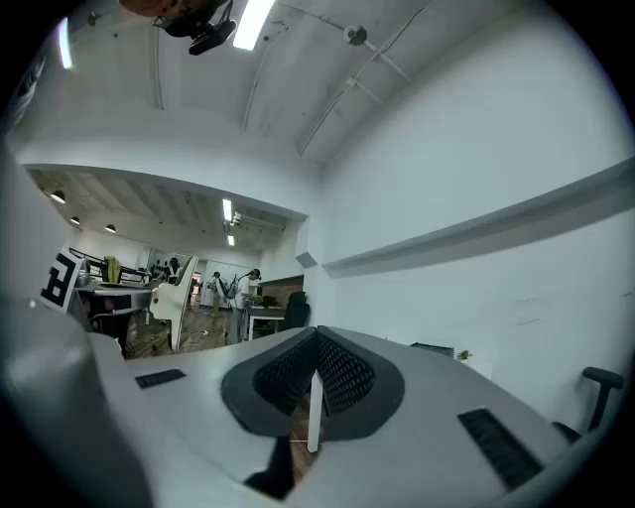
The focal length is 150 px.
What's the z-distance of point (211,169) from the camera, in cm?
147.7 cm

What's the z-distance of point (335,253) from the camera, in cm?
155.5 cm

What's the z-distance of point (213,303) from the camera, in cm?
440.9 cm

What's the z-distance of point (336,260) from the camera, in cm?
151.5 cm

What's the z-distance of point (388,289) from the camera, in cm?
107.8 cm

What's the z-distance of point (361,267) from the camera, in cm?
139.1 cm

